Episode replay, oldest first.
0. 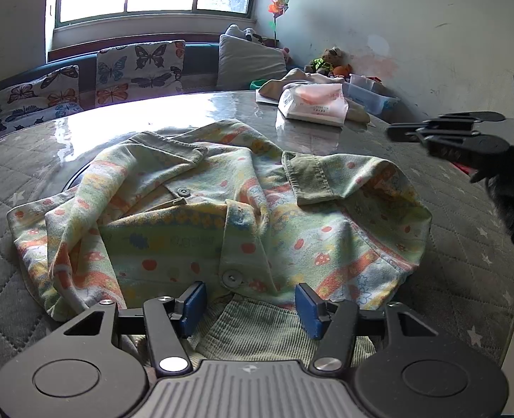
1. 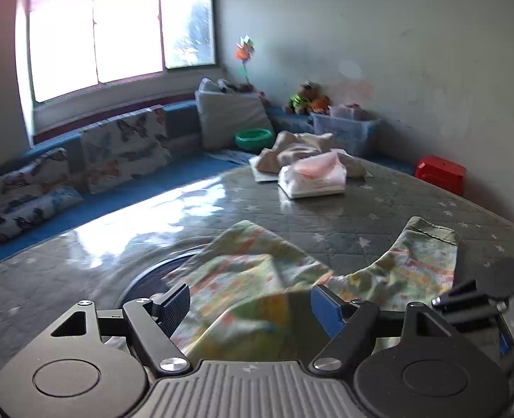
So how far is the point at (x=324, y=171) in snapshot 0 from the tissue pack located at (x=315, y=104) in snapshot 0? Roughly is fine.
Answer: roughly 253 mm
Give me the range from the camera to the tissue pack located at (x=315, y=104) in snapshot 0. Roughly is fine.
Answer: Close to 466 mm.
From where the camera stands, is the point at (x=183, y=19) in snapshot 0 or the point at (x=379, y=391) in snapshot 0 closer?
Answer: It's the point at (x=379, y=391) in snapshot 0.
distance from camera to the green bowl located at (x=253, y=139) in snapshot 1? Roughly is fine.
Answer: 1768 mm from the camera.
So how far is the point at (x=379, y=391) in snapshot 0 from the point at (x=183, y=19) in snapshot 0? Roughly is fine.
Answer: Around 2828 mm.
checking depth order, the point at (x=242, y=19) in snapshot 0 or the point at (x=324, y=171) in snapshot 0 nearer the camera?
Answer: The point at (x=324, y=171) in snapshot 0 is closer to the camera.
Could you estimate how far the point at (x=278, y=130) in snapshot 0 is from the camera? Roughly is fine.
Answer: Approximately 425 mm.
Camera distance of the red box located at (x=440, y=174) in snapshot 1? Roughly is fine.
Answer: 1190 mm.
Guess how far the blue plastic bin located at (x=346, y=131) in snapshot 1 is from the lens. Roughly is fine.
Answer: 1633 mm or so.
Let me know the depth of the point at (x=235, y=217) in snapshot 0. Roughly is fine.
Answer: Approximately 174 mm.
